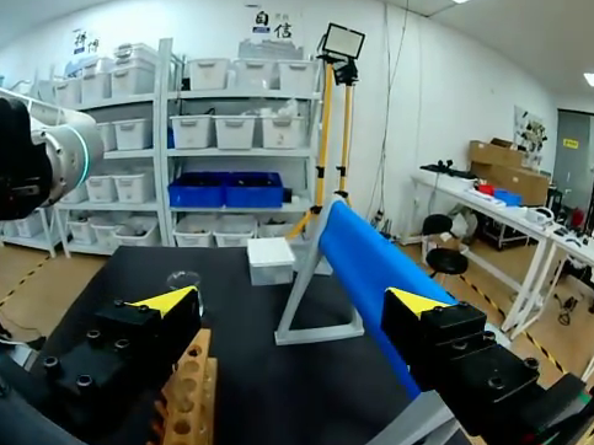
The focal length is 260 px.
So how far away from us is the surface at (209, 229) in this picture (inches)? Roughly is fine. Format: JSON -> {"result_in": 82}
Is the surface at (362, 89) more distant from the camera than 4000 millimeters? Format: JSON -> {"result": false}
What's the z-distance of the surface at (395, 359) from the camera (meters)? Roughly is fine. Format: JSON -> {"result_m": 0.16}
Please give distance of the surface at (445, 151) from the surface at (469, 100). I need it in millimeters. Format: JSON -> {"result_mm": 807}
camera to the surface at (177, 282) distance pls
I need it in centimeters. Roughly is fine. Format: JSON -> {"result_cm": 46}
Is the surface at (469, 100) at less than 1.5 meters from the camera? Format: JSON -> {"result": false}
